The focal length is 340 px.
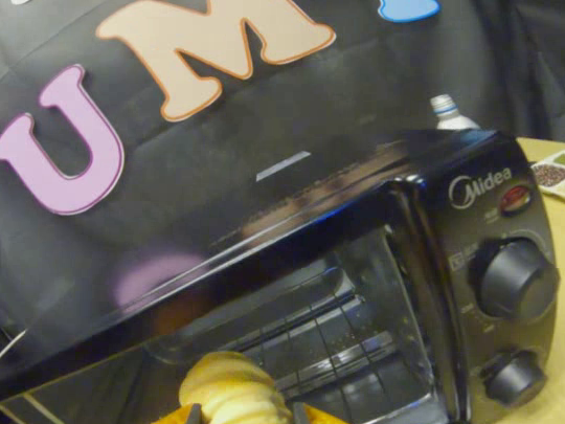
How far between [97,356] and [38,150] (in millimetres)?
654

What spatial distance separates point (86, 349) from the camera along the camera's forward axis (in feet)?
0.358

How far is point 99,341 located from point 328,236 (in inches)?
3.84

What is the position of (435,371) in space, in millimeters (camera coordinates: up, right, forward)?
(-90, 83, 147)

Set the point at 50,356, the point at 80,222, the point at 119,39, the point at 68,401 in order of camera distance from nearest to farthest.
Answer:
1. the point at 50,356
2. the point at 68,401
3. the point at 119,39
4. the point at 80,222

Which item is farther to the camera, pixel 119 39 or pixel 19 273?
pixel 19 273

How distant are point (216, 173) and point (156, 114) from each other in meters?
0.166

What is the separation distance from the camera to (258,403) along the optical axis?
0.111 meters

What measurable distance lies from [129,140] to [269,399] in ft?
1.912

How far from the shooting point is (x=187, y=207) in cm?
61.2

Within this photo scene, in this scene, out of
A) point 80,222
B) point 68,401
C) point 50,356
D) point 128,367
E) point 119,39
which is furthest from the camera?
point 80,222

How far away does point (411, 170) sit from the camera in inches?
4.56

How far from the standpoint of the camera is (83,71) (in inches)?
20.80

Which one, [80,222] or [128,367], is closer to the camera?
[128,367]

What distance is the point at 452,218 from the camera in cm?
11.1

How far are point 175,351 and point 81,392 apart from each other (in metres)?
0.136

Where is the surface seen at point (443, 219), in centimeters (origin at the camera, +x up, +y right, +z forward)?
(-0.1, 5.6, 11.0)

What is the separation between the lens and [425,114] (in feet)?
1.988

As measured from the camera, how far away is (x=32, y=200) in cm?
58.5

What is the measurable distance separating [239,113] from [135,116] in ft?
0.612

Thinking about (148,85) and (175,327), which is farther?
(148,85)

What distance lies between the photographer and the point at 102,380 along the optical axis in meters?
0.219

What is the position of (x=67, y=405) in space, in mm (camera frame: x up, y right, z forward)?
(-150, -152, 168)
